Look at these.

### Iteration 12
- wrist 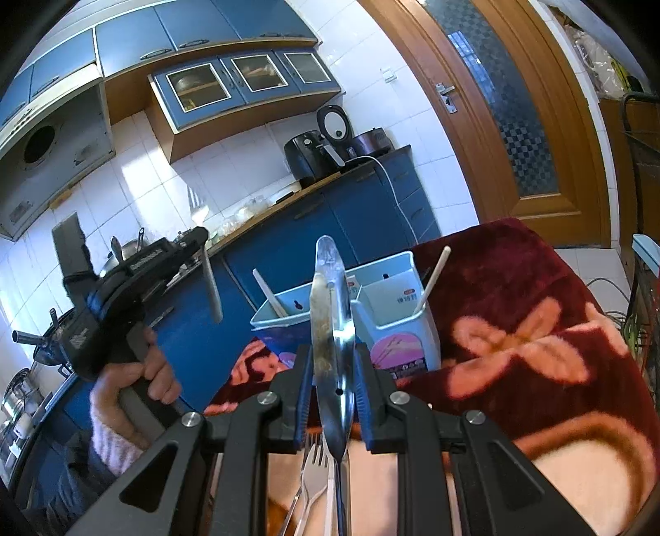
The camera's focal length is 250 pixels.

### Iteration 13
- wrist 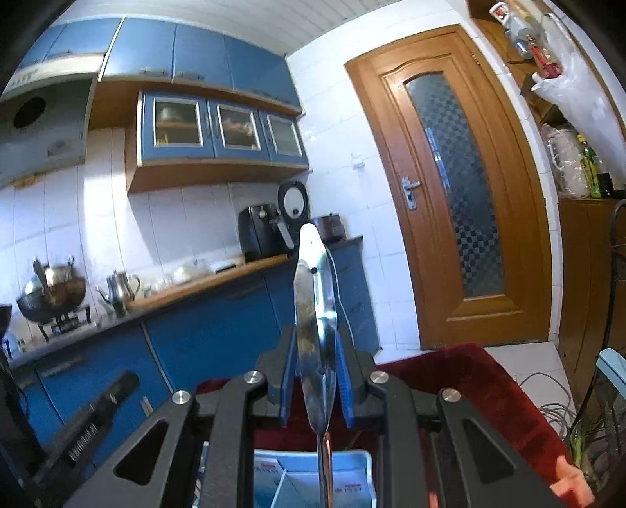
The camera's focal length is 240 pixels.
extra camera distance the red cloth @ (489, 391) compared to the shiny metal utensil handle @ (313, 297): 10 centimetres
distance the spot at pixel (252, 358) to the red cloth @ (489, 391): 73 centimetres
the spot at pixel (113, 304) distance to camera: 73 centimetres
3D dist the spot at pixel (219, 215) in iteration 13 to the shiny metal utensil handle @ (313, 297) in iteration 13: 133 centimetres
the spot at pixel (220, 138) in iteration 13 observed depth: 98 centimetres
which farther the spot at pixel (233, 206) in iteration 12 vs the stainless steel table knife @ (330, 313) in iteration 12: The spot at pixel (233, 206) in iteration 12
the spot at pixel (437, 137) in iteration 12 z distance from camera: 115 centimetres
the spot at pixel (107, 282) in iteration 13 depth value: 73 centimetres
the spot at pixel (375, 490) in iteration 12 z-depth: 15 centimetres
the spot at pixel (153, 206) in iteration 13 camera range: 98 centimetres
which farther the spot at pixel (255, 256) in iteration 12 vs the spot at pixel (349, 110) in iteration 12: The spot at pixel (349, 110) in iteration 12
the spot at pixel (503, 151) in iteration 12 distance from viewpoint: 93 centimetres
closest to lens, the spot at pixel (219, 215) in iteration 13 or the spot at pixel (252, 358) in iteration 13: The spot at pixel (252, 358) in iteration 13
